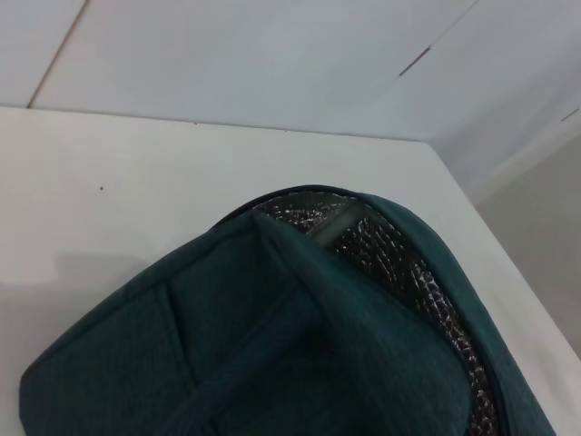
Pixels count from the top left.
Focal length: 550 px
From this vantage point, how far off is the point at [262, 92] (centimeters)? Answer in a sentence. From where the picture was taken, the point at [262, 92] is about 51.1 centimeters away.
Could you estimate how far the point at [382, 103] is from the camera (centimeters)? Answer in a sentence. The camera is separated from the point at [382, 103] by 66.2 centimeters.
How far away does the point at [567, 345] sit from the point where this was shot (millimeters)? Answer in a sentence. The camera sees the point at [567, 345] at a depth of 793 millimeters.
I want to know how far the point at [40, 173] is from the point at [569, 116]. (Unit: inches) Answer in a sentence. The point at [40, 173] and the point at [569, 116] are 45.9 inches apart.
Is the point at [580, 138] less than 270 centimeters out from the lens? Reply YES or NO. YES
